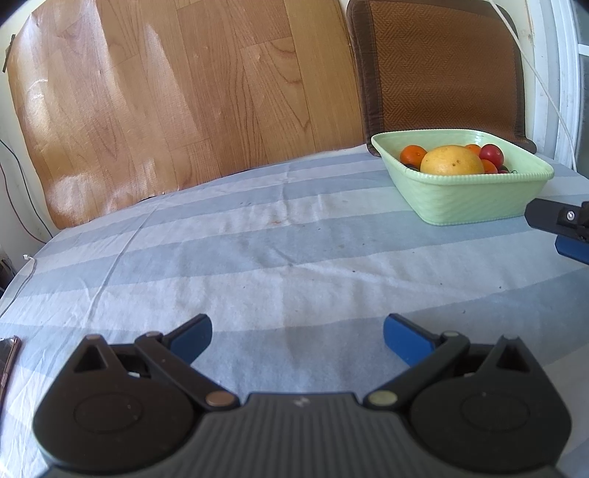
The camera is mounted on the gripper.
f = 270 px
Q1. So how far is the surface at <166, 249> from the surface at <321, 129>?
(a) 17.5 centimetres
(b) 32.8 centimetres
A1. b

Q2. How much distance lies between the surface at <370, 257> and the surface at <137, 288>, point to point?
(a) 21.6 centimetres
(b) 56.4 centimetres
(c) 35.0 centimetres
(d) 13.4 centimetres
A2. a

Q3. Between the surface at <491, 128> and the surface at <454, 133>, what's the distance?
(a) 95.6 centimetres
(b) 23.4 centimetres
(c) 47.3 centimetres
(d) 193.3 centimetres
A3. b

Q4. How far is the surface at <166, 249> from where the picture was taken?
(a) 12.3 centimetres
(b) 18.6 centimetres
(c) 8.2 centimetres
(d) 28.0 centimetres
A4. d

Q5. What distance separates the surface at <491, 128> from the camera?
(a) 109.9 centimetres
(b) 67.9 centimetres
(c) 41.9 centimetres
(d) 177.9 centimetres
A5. c

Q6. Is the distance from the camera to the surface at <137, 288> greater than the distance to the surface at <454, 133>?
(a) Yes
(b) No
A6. b

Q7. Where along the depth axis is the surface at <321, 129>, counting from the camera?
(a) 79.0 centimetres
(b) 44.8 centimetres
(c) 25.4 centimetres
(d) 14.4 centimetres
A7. b

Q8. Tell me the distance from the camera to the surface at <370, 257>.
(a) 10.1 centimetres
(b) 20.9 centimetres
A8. b

